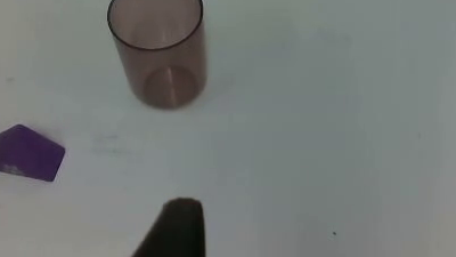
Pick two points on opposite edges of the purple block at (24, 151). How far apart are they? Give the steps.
Physical size ≈ 3.5 cm
Edges: (19, 175), (29, 129)
Size in pixels = sqrt((29 - 19)^2 + (175 - 129)^2) = 47 px
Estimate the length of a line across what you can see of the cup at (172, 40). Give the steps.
Physical size ≈ 6.4 cm
Edges: (116, 43), (204, 39)
Size in pixels = sqrt((204 - 116)^2 + (43 - 39)^2) = 88 px
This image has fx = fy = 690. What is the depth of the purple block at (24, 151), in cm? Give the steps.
Depth = focal length * physical size / size in pixels = 690 * 3.5 / 47 = 51.4 cm
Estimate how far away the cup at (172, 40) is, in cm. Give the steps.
Depth = focal length * physical size / size in pixels = 690 * 6.4 / 88 = 50.2 cm
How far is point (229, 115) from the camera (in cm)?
56.8
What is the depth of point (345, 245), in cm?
50.0
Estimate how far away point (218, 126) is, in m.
0.562
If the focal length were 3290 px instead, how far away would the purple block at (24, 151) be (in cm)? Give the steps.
Depth = focal length * physical size / size in pixels = 3290 * 3.5 / 47 = 245.0 cm
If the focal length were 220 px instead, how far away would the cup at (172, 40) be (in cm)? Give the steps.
Depth = focal length * physical size / size in pixels = 220 * 6.4 / 88 = 16.0 cm
